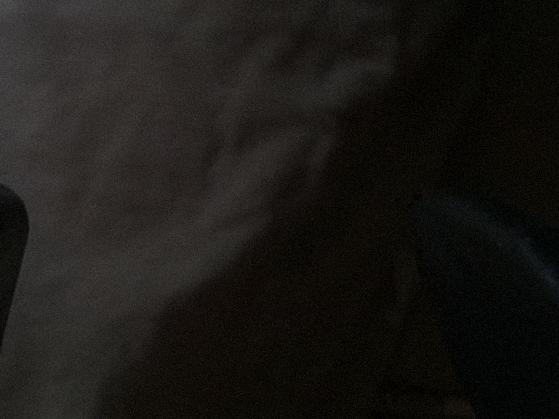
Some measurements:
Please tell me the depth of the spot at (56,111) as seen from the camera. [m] 0.142 meters
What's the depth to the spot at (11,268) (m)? 0.092 meters
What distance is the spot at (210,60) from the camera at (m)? 0.144 meters
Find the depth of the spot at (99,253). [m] 0.138 meters
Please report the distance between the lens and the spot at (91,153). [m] 0.140 meters
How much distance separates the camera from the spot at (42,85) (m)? 0.144 meters
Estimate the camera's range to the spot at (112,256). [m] 0.138 meters
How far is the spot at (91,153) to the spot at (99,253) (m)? 0.025 meters
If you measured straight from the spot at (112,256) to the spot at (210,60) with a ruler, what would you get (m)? 0.056 meters
